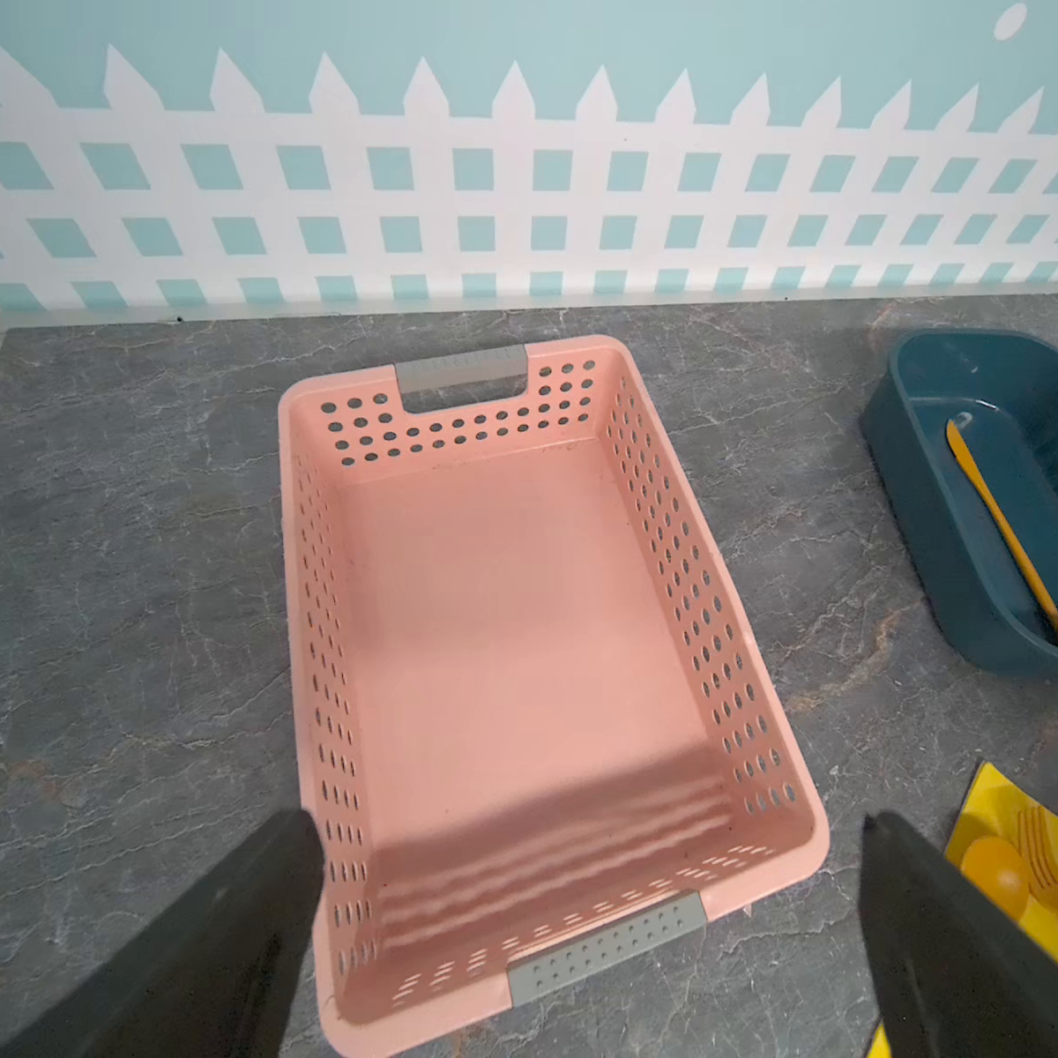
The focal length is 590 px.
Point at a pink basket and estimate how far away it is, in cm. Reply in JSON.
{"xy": [680, 550], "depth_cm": 34.6}
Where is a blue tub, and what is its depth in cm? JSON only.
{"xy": [884, 431], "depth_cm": 44.2}
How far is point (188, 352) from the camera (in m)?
0.445
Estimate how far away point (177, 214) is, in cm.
43.7
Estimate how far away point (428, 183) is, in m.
0.451
